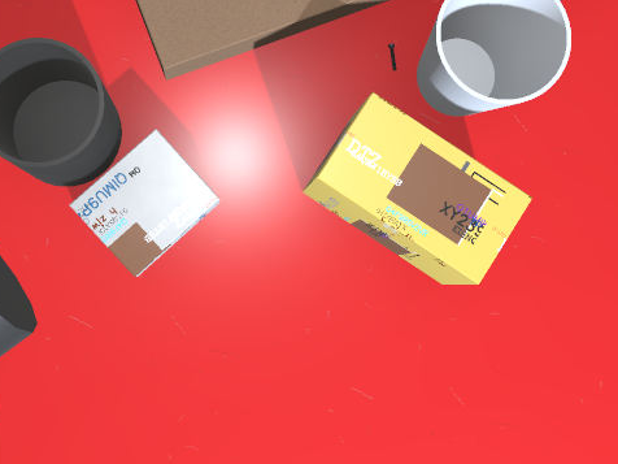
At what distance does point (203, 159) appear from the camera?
0.52m

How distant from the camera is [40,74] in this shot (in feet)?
1.58

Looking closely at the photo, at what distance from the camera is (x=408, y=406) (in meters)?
0.53

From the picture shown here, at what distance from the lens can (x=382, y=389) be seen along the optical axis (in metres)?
0.52

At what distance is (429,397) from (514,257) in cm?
12.4

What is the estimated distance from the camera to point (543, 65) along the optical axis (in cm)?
48.9

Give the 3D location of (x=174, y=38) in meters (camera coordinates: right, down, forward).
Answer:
(-0.096, -0.137, 0.494)

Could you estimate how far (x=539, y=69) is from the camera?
0.49 meters

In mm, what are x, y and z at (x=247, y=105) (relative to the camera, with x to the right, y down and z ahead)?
(-47, -95, 526)

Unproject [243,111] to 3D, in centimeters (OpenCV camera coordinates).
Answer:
(-4.9, -9.1, 52.5)

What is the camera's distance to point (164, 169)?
485 mm

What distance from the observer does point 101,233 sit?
18.75 inches

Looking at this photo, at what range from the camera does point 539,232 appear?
1.803ft
